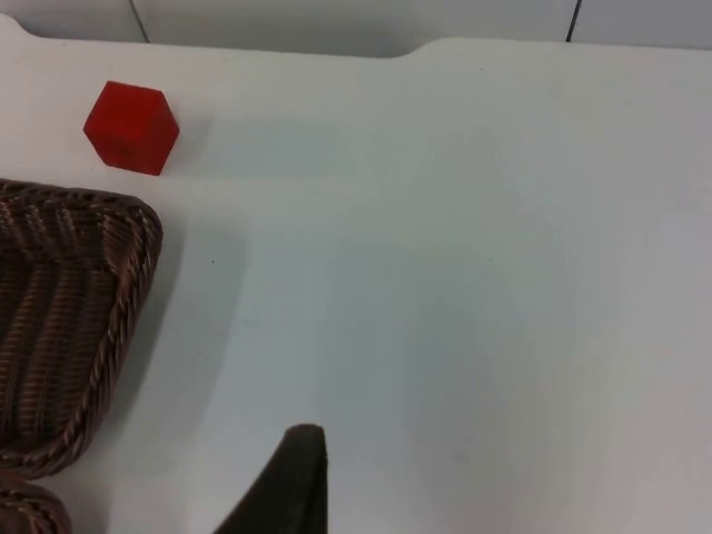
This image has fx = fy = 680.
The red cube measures 7 centimetres across.
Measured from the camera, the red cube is 52 centimetres away.
